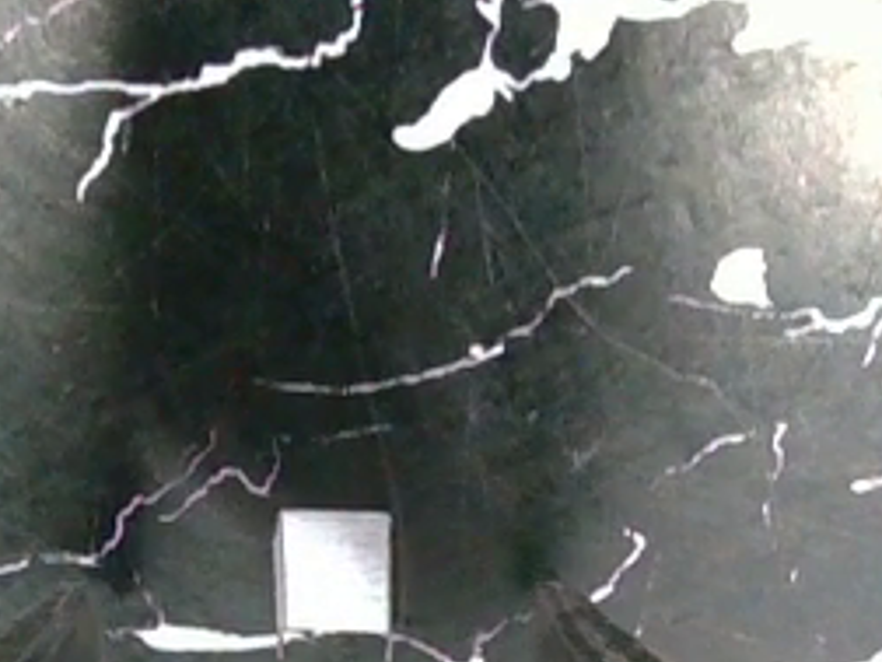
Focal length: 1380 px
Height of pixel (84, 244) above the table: 0mm.
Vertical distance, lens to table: 125mm.
